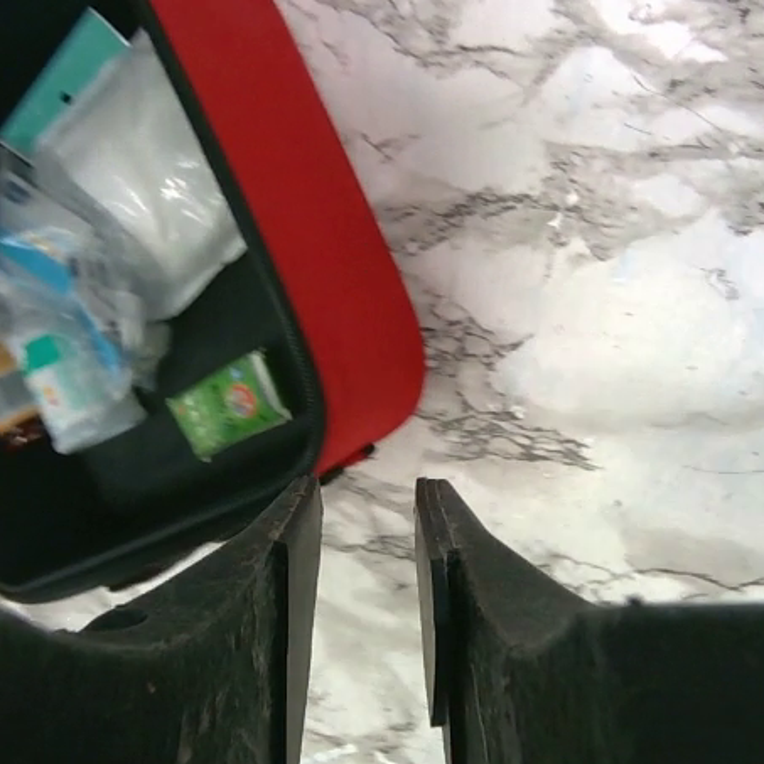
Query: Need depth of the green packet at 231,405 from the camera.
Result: About 29.8 cm from the camera.
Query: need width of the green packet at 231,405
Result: I'd put it at 3.1 cm.
